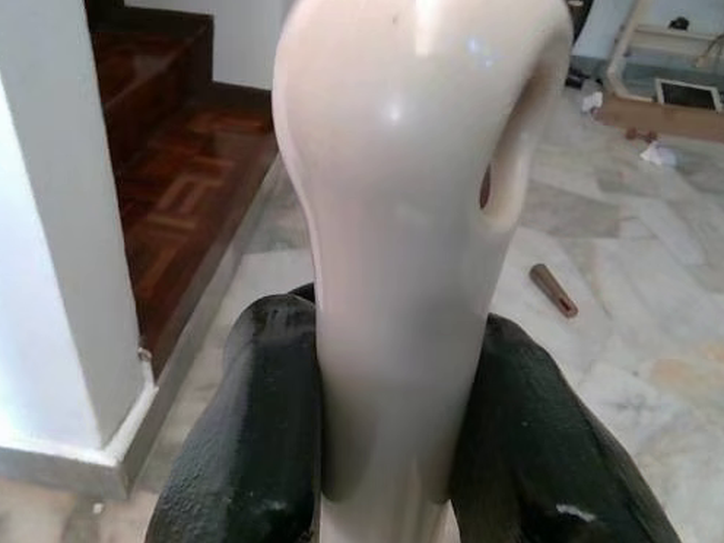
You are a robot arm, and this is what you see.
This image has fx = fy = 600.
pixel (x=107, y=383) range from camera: 29.5 inches
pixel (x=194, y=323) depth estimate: 40.0 inches
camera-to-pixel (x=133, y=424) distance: 32.7 inches
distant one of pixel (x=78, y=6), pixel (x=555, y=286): Pixel (x=555, y=286)
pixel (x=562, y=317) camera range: 49.6 inches
